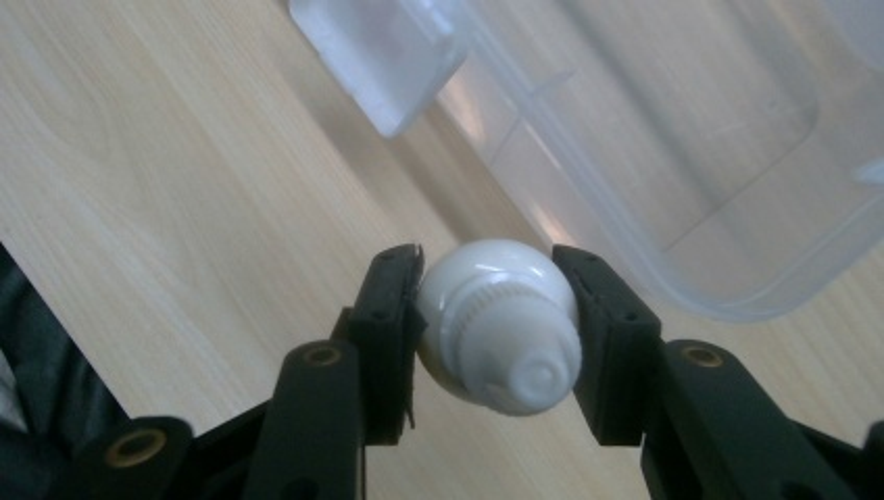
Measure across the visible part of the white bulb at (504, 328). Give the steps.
Real size ≈ 2.8 cm
Endpoints: (424, 328), (578, 328)
Apparent size = 578 − 424 = 154 px
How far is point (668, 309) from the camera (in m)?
0.236
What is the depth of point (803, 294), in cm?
24.1
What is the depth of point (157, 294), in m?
0.219
